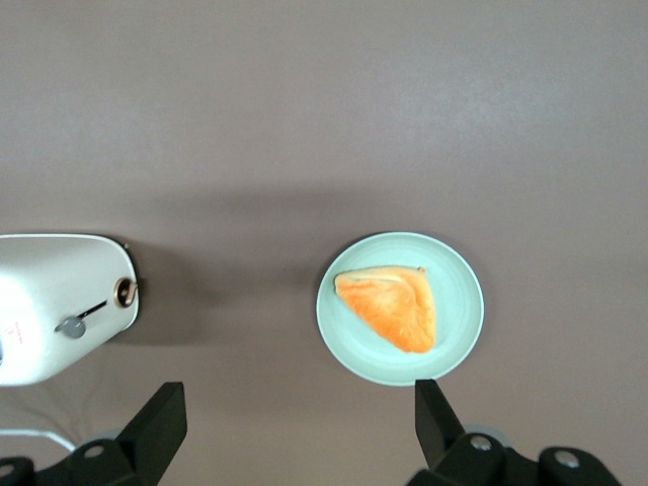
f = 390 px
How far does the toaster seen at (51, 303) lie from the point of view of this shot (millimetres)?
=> about 388 mm
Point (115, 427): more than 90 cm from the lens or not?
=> no
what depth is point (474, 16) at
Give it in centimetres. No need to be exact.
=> about 41 cm
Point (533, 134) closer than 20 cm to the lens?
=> no
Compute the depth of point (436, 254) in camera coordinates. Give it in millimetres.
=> about 468 mm
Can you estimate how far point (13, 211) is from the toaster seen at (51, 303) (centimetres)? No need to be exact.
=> about 24 cm
